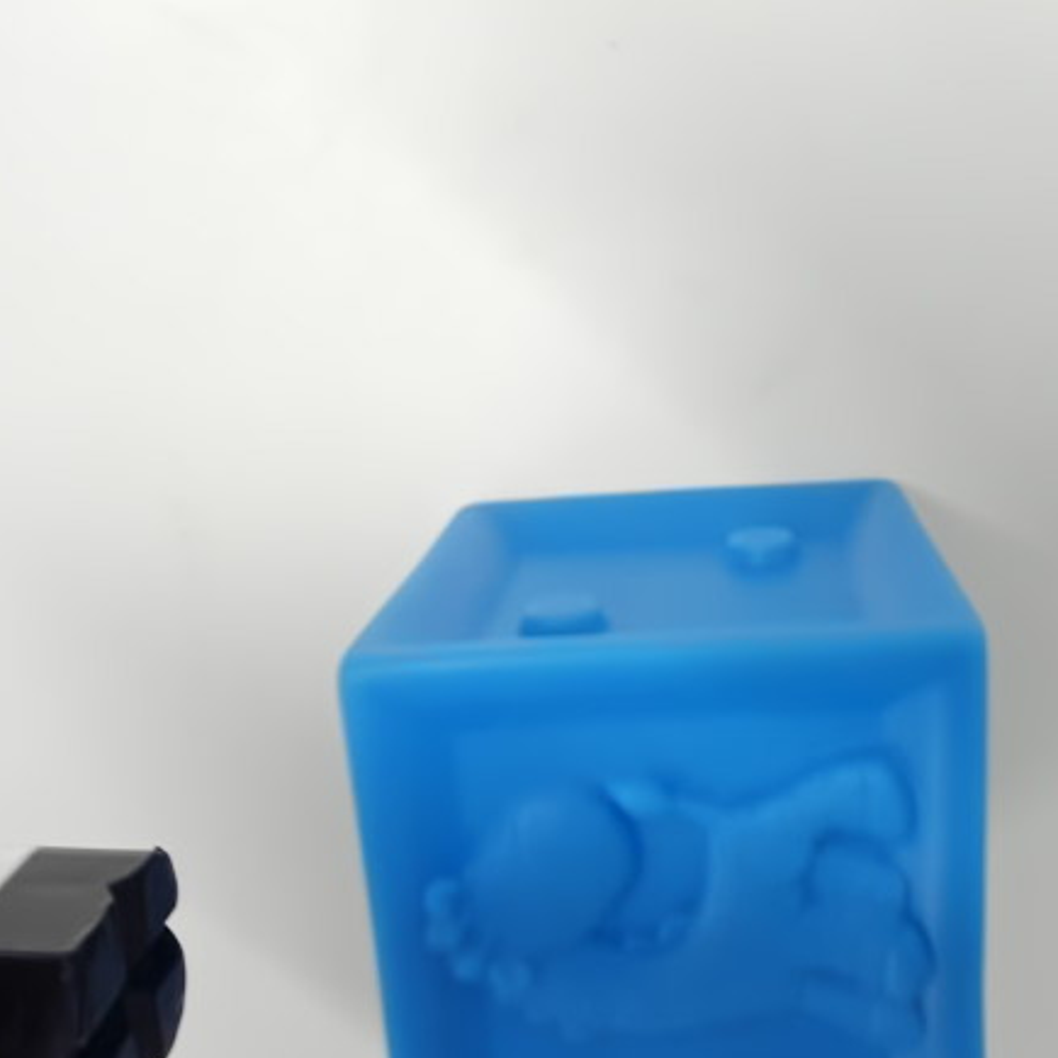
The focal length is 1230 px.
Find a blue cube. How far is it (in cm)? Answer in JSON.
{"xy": [670, 730], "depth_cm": 10.6}
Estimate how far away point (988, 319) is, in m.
0.146
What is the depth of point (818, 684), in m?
0.104
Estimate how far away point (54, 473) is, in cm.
15.1
